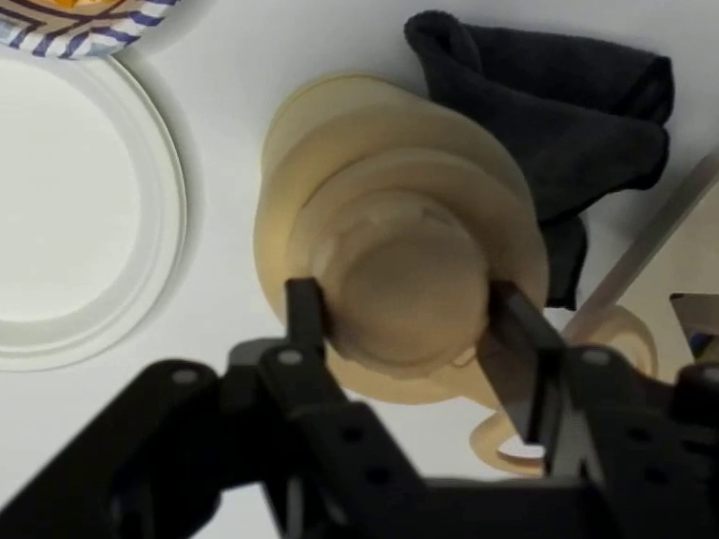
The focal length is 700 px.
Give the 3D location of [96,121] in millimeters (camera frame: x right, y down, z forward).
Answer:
(-151, -86, 384)

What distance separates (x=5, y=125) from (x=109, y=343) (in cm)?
14.6

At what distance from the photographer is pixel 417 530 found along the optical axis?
0.08m

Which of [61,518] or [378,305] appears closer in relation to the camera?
[61,518]

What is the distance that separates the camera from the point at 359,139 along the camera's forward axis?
0.20 meters

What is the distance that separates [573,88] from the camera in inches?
15.01

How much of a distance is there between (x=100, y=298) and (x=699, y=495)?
0.39 meters

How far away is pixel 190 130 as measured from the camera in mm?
394

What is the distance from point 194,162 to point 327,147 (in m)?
0.22

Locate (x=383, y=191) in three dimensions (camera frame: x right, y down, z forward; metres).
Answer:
(0.006, -0.019, 0.175)

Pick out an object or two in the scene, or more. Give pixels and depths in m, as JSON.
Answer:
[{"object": "cream lid", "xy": [407, 287], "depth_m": 0.156}]

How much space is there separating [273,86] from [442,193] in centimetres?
24.0

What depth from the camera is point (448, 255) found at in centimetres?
15.6

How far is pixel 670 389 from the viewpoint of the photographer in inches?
5.24

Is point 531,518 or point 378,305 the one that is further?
point 378,305

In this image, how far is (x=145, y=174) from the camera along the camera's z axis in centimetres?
39.4

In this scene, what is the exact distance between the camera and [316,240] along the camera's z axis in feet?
0.57

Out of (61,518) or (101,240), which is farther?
(101,240)
